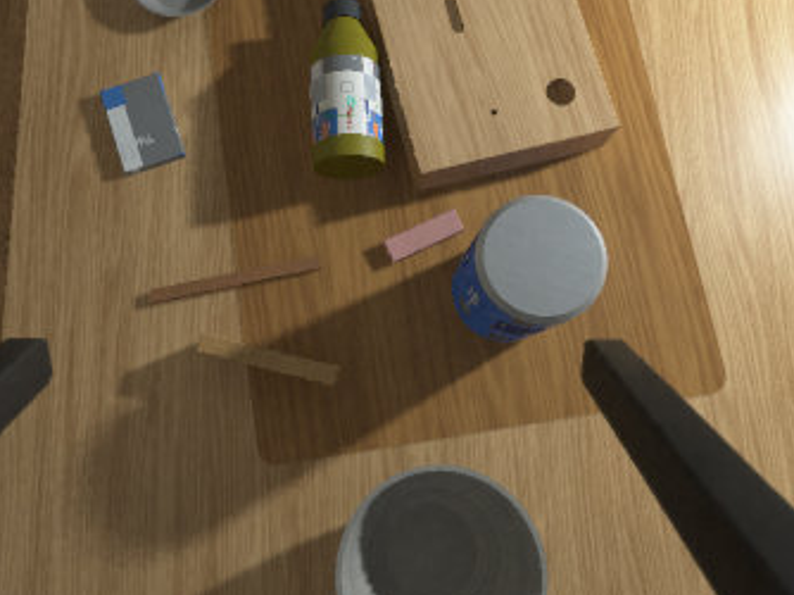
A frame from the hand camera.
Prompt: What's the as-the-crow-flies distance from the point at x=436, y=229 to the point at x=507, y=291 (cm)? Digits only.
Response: 12.2

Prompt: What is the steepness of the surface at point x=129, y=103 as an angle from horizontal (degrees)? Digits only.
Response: 0

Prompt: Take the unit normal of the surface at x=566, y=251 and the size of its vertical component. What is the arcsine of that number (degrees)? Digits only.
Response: 90

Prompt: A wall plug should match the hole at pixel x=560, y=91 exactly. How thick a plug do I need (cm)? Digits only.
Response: 2.1

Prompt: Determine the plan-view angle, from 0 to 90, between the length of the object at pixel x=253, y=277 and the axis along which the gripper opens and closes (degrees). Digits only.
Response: 12

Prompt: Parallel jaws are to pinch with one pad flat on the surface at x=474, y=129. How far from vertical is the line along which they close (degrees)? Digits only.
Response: 0

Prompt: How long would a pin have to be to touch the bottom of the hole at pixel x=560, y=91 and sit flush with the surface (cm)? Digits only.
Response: 1.1

